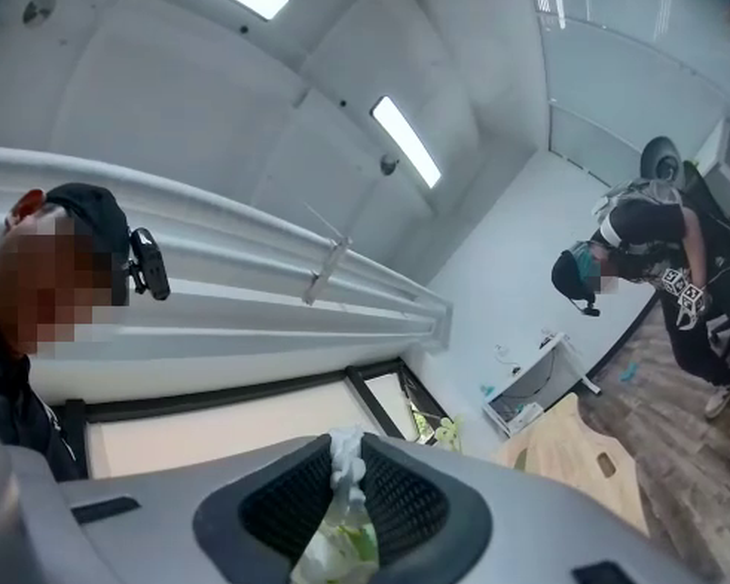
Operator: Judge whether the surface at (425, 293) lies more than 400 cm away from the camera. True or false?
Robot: False
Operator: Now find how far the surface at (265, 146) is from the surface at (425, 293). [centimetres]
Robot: I'd say 190 cm.
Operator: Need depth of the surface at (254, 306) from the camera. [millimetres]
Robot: Roughly 1053 mm.
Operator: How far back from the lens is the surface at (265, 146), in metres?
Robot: The camera is 1.51 m from the surface at (265, 146).
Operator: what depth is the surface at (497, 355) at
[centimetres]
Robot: Around 252 cm.
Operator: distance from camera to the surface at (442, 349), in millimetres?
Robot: Estimated at 2937 mm.
